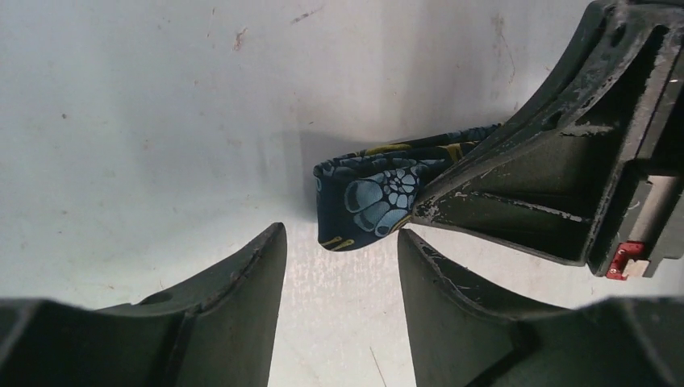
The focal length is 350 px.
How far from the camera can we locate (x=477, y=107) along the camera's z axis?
213 mm

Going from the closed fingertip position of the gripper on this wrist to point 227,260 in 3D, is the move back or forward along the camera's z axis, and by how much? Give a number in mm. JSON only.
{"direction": "back", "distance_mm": 46}

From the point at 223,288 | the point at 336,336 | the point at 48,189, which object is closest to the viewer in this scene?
the point at 223,288

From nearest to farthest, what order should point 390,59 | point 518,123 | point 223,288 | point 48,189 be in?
1. point 223,288
2. point 48,189
3. point 518,123
4. point 390,59

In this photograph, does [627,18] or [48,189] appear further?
[48,189]

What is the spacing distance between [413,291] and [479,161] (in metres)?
0.072

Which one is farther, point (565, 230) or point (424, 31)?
point (424, 31)

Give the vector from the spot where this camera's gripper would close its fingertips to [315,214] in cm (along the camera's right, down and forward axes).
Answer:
(-1.3, -0.7, 3.3)

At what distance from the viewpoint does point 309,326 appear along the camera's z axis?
0.195 meters

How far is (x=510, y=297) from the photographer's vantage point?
0.253ft

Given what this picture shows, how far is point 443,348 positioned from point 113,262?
0.139m

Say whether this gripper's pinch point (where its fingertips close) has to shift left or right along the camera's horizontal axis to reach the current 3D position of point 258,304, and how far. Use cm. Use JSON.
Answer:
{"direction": "left", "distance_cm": 2.3}

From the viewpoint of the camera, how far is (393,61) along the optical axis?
18.3 cm

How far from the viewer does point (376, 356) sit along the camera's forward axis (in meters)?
0.220

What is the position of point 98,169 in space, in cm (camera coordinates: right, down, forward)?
(-9.9, -1.0, 13.8)

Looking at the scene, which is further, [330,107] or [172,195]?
[330,107]

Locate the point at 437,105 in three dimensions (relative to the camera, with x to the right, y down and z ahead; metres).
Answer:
(0.054, -0.052, 0.200)

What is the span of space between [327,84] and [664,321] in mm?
158

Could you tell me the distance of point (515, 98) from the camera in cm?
22.5

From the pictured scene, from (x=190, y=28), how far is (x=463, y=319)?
14.7 centimetres

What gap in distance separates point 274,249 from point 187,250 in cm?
5.7

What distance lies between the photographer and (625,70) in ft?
0.382

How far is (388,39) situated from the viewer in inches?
7.06

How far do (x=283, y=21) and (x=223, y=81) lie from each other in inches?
1.53

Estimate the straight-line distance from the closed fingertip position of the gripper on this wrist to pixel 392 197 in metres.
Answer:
0.034

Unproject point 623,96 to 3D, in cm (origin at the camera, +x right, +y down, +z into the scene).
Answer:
(9.7, -3.4, 11.9)

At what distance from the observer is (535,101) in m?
0.155
